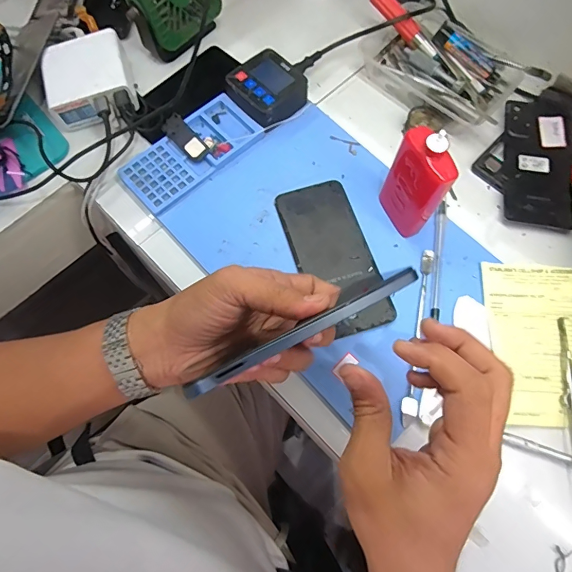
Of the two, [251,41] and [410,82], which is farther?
[251,41]

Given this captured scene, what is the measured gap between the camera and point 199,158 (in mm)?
428

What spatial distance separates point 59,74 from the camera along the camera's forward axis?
42.5 cm

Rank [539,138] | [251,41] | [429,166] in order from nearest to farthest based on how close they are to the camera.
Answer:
[429,166] → [539,138] → [251,41]

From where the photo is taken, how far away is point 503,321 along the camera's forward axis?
38.3 centimetres

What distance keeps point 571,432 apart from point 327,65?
457 mm

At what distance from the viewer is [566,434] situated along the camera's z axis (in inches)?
13.97

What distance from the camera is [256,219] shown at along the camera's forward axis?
16.28 inches

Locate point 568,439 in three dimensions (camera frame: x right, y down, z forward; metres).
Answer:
(0.245, 0.133, 0.353)

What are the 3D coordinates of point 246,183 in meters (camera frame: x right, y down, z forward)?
(-0.041, -0.107, 0.425)

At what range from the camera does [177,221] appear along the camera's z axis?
412 millimetres

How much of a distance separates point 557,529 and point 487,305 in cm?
19.1

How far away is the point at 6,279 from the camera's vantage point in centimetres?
45.8

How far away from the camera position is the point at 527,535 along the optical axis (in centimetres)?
33.9

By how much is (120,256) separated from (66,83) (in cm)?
21.6

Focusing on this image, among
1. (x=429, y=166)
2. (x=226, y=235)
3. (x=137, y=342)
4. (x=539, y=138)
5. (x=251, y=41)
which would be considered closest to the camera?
(x=137, y=342)

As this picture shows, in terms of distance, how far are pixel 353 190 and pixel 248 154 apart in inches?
4.71

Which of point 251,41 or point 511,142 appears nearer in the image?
point 511,142

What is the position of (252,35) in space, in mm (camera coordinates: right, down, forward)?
(-43, -323, 525)

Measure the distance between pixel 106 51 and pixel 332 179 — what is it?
275 millimetres

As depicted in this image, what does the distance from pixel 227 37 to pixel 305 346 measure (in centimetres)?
43.2

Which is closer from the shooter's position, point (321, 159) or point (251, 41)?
point (321, 159)

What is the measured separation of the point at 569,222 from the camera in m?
0.418
